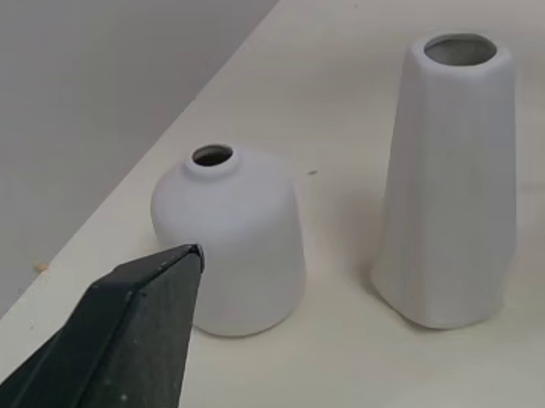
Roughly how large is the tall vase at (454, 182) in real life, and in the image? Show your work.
True span ≈ 14.0 cm
Edge pixels: (433, 326), (477, 35)
Span in pixels = √((477 − 433)² + (326 − 35)²) = 294 px
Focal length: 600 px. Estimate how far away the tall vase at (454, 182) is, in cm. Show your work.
Depth = focal length × true span / span in pixels = 600 × 14.0 / 294 = 28.6 cm
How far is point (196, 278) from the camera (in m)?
0.101
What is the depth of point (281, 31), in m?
0.574
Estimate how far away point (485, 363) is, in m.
0.290
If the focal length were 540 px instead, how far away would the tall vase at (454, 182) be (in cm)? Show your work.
Depth = focal length × true span / span in pixels = 540 × 14.0 / 294 = 25.7 cm
